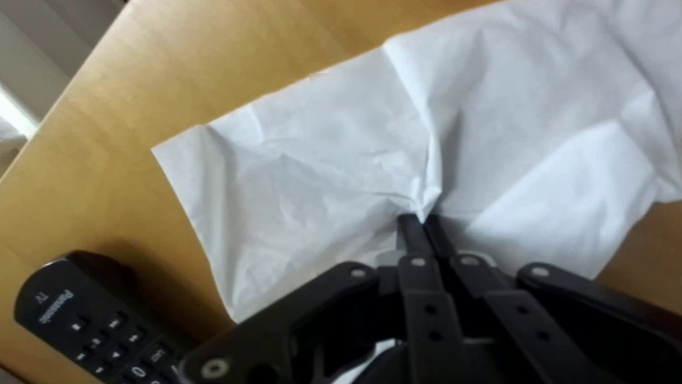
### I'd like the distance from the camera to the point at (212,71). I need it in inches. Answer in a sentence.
From where the picture was taken, the point at (212,71) is about 6.1 inches away.

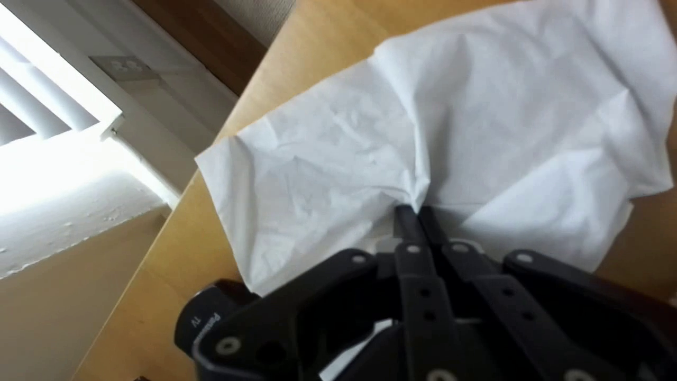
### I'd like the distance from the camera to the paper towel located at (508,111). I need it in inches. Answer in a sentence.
From where the picture was taken, the paper towel located at (508,111) is about 5.7 inches away.

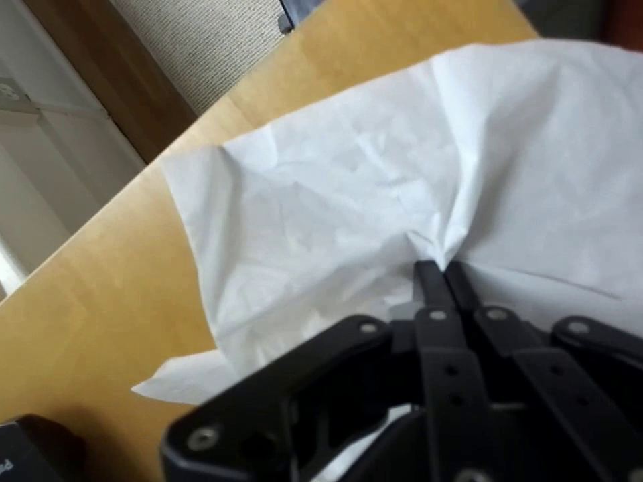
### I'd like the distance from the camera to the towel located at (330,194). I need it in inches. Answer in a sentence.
From where the picture was taken, the towel located at (330,194) is about 6.4 inches away.

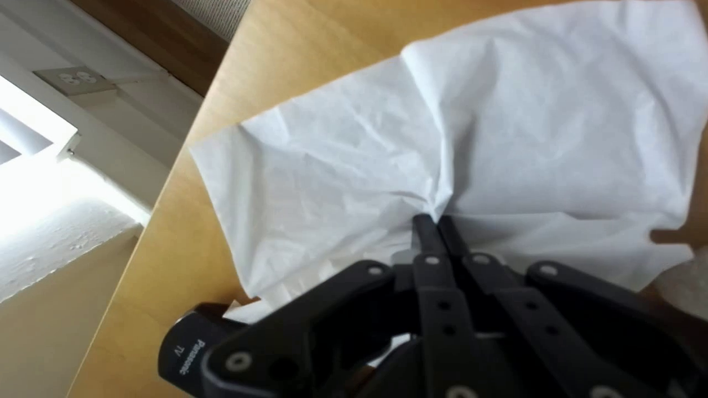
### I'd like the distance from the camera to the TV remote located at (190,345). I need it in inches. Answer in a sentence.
From where the picture was taken, the TV remote located at (190,345) is about 7.3 inches away.

